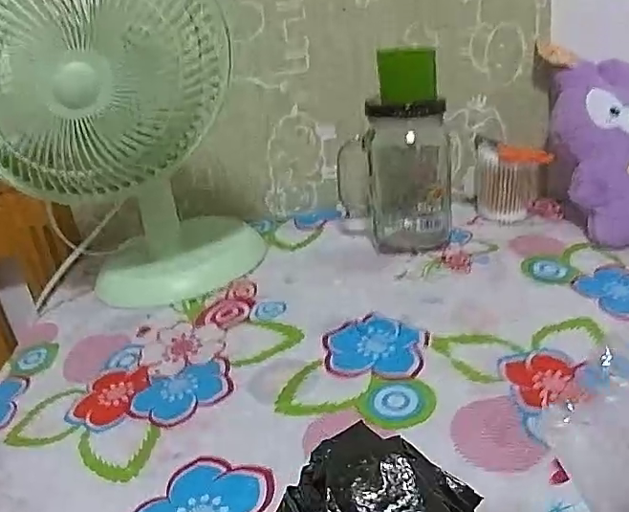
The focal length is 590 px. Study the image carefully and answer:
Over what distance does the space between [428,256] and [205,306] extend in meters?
0.206

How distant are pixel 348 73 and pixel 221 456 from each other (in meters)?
0.444

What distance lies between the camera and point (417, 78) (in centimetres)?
49.6

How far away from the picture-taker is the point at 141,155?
439 mm

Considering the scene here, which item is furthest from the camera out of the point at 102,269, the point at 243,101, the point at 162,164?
the point at 243,101

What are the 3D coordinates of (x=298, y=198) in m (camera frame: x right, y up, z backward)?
(-0.018, 0.067, -0.678)

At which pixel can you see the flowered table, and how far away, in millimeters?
[255,365], 408 millimeters

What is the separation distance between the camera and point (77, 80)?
38.7cm

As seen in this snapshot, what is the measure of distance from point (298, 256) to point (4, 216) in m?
0.356

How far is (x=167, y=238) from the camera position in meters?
0.560

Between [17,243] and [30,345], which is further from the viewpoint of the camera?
[17,243]

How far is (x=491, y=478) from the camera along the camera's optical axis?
28.2 centimetres

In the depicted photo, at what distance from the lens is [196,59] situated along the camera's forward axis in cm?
41.4

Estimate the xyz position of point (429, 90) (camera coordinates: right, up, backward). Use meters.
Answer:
(0.097, 0.151, -0.504)

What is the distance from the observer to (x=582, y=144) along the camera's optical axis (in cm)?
54.9

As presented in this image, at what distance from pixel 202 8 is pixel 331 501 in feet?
1.266

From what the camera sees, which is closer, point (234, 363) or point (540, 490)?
point (540, 490)

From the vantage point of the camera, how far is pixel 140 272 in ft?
1.765
